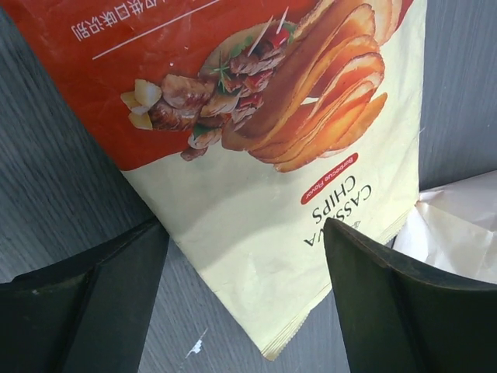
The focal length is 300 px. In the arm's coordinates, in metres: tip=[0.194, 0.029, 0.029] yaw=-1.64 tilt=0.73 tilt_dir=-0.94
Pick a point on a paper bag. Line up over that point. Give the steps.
Paper bag: at (447, 233)
Where the gripper would land: (237, 216)
Offset right in the picture ≈ 0.207 m
Offset up in the picture ≈ -0.071 m
Picture right, in the arm's axes = (cos(yaw), sin(yaw)) = (cos(-1.64), sin(-1.64)) = (-0.069, -0.998)
Picture up, in the arm's axes = (-sin(yaw), cos(yaw)) = (0.998, -0.069)
Move = offset right * picture right + offset up * picture up = 0.207 * (-0.069, -0.998) + (-0.071) * (0.998, -0.069) = (-0.085, -0.202) m
Goal = tip + move = (0.194, 0.029) + (-0.085, -0.202) = (0.109, -0.173) m
Distance to move = sqrt((-0.085)^2 + (-0.202)^2) = 0.219 m
Lined up before moving (within 0.02 m)? 0.219 >= 0.02, so no
